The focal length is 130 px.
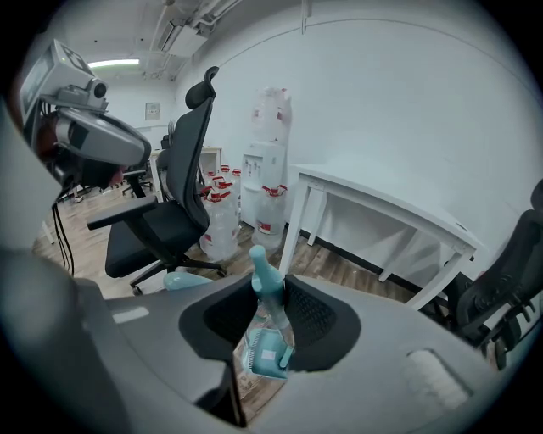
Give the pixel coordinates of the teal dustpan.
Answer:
(265, 351)

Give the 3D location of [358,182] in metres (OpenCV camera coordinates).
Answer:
(0.302, -0.108, 0.385)

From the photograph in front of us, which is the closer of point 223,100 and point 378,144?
point 378,144

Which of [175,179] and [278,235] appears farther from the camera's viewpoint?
[278,235]

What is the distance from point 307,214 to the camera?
1188 millimetres

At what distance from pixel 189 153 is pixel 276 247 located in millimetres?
962

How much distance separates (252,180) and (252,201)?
198mm

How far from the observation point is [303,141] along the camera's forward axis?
979mm

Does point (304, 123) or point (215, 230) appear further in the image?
point (304, 123)

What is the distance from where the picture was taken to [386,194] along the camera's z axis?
318 mm

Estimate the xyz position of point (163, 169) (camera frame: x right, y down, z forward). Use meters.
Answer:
(-1.009, -0.415, 0.960)

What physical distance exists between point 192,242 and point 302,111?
122.1cm

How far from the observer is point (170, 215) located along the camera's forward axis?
60.7cm

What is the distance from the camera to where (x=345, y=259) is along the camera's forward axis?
1030mm

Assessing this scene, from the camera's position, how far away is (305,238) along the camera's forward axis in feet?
4.173

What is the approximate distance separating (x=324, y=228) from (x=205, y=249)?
3.355 feet

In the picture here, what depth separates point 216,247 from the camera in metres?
0.891

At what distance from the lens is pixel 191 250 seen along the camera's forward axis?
3.171 ft

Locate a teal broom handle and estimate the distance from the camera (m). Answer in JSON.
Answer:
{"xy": [263, 274], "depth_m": 0.089}
